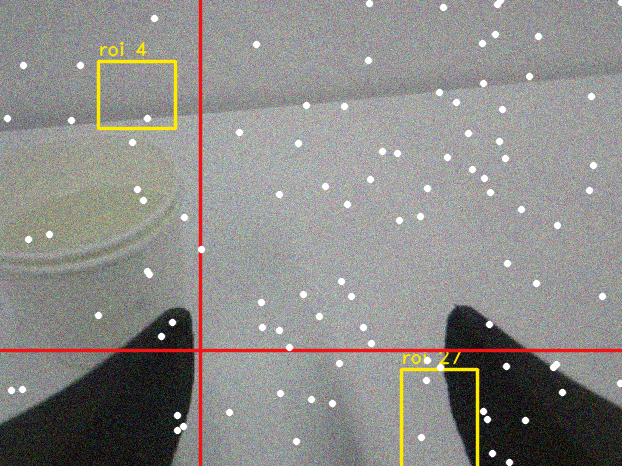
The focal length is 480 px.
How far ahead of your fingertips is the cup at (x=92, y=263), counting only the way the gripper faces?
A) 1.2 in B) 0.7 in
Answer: A
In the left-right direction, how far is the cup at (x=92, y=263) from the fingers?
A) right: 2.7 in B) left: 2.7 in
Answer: B
